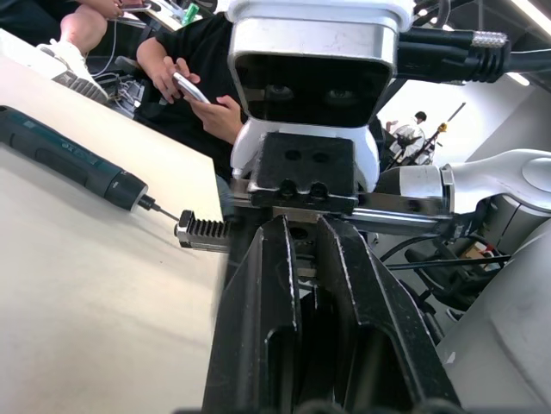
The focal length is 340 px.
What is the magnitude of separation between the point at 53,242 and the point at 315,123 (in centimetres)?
27.7

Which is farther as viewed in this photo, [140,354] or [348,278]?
[140,354]

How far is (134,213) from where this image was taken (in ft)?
1.267

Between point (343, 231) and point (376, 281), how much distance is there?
0.70 inches

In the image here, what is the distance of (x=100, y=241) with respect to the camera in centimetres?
32.4

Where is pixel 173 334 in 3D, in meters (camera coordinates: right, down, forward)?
(-0.086, 0.109, 0.289)

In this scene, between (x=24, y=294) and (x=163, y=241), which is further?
(x=163, y=241)

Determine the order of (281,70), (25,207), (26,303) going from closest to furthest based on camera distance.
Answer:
(281,70)
(26,303)
(25,207)

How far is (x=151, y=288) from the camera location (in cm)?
31.4

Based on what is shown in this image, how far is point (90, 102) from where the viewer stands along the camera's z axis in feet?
1.807

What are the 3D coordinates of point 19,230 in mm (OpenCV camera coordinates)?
(-213, 20, 281)

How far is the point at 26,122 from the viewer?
1.146 ft

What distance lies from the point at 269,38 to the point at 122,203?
1.095ft

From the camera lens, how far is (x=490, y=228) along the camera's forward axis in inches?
11.38

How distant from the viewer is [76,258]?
11.53 inches

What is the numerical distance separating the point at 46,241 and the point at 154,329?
0.394ft

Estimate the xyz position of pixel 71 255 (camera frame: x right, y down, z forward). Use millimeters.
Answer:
(-175, 42, 291)

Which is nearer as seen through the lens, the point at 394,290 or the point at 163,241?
the point at 394,290

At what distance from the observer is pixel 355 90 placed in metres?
0.096

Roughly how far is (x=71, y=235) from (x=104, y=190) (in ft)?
0.237

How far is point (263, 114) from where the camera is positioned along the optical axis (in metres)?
0.115

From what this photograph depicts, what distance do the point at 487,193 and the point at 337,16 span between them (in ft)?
0.798

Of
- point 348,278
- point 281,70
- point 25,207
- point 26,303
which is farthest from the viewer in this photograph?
point 25,207
